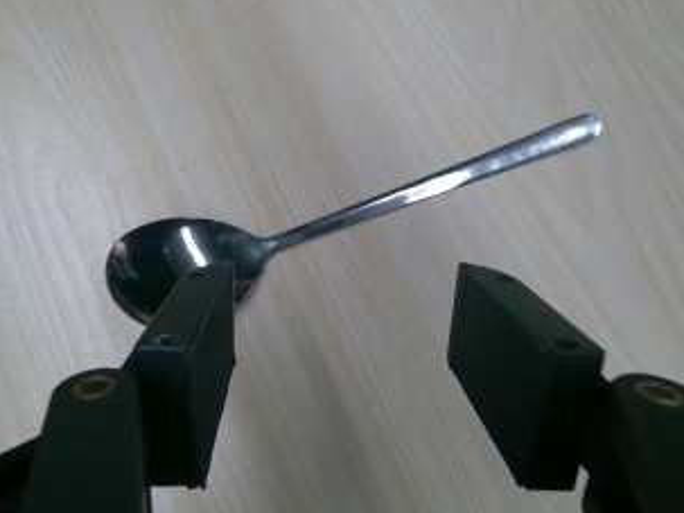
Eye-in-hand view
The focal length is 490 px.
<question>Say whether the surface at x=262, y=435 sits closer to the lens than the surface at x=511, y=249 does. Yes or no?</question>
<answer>Yes</answer>
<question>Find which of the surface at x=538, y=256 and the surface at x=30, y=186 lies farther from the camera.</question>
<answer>The surface at x=538, y=256</answer>
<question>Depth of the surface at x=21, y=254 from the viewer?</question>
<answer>152 mm</answer>
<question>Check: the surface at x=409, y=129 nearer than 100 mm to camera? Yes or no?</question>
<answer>No</answer>
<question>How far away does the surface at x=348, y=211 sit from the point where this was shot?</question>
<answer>174 mm</answer>
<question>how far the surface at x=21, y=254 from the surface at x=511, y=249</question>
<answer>169 mm</answer>
